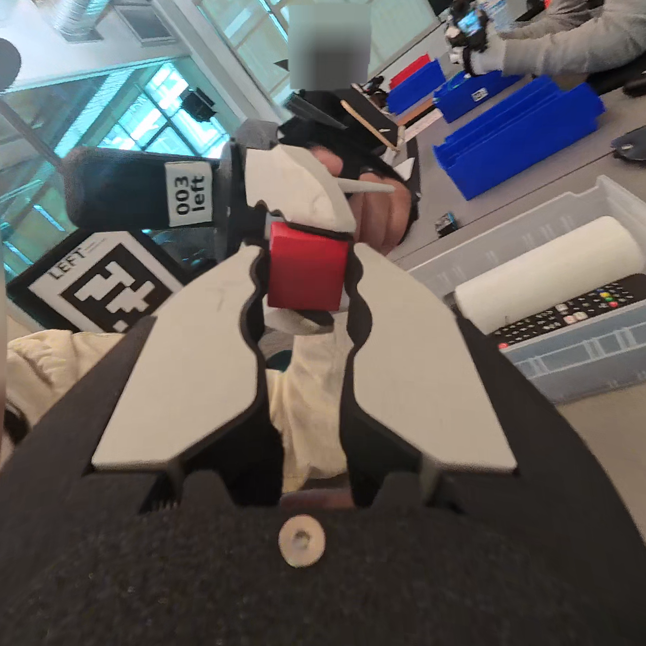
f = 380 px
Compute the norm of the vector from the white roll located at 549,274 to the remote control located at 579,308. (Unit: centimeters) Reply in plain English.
Close to 5 cm.
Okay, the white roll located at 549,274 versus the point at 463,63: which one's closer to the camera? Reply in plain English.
The closer one is the white roll located at 549,274.
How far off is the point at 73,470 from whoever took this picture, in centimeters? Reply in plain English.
Estimated at 6 cm.
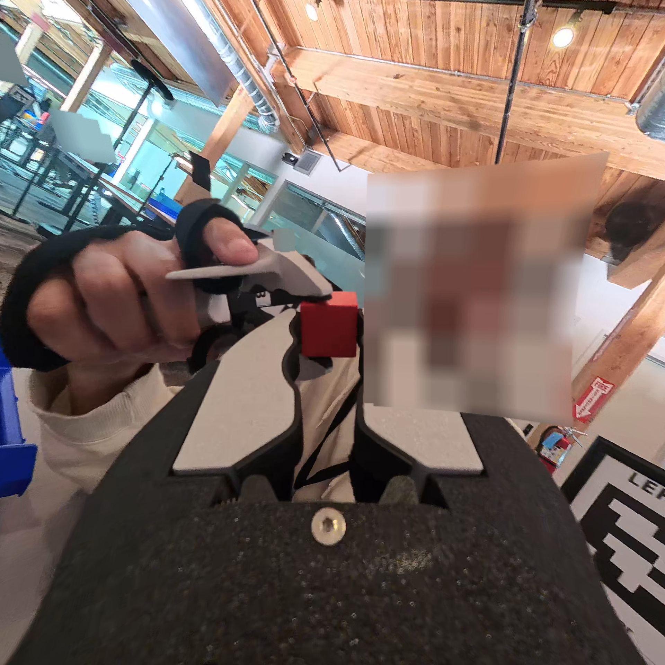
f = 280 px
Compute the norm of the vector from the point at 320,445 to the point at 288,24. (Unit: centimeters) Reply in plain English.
Close to 464 cm.
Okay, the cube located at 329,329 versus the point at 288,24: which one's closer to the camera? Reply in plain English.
The closer one is the cube located at 329,329.
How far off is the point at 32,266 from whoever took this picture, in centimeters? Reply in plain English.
Estimated at 13 cm.
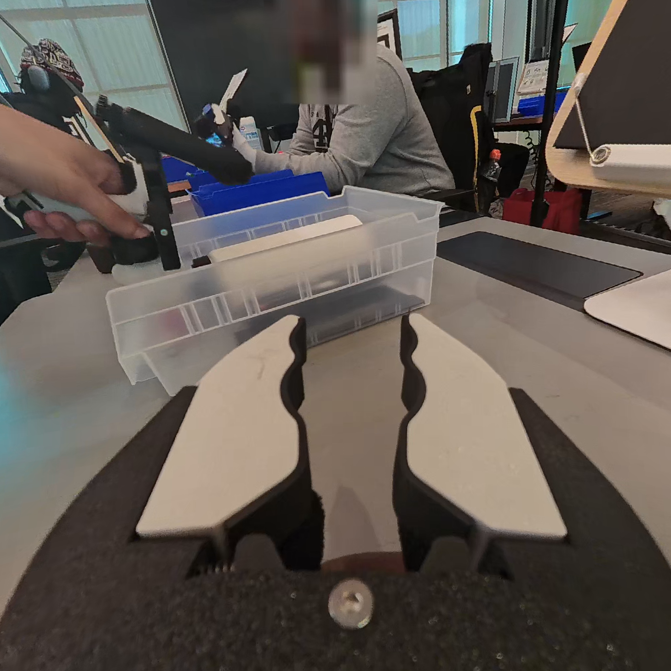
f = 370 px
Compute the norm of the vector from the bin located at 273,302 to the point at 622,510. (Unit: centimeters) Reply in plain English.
Close to 28 cm.
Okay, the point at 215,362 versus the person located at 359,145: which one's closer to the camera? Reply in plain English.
The closer one is the point at 215,362.
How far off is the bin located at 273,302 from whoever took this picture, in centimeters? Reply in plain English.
Estimated at 31 cm.
